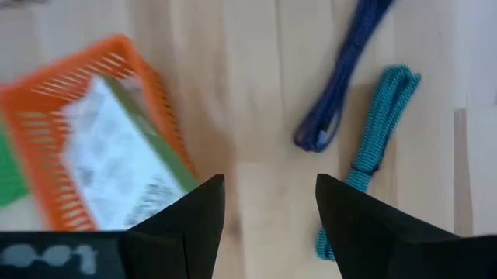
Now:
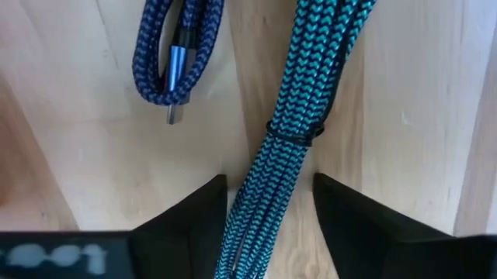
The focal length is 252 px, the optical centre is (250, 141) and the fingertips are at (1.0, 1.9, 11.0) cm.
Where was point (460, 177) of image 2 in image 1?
[451, 210]
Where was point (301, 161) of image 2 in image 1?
[368, 184]
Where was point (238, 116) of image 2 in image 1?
[337, 164]
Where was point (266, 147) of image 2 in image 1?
[351, 175]
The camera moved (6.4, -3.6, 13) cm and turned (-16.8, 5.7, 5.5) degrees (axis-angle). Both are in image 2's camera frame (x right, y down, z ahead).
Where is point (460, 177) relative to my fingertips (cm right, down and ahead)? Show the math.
Same point in image 1: (451, 210)
Lens distortion: small
Without the rotation = (451, 210) rotated by (16.8, -5.7, -5.5) degrees = (410, 116)
Disparity in y = 116 − 177 = -61 px
Pixels from centre = 116 − 141 = -25 px
Depth = (focal length × move down − pixels from centre × move ahead) / disparity = (252 × (-3.6) − (-25) × 13) / (-61) = (-907.2 − (-325)) / (-61) = -582.2 / (-61) = 9.5 cm
Right of the camera ≈ 8.1 cm
Down from the camera ≈ 1.4 cm
Offset = (right, down, depth) − fingertips = (8.1, 1.4, 9.5) − (1.0, 1.9, 11.0) = (7.1, -0.5, -1.5) cm
Between the fingers? no
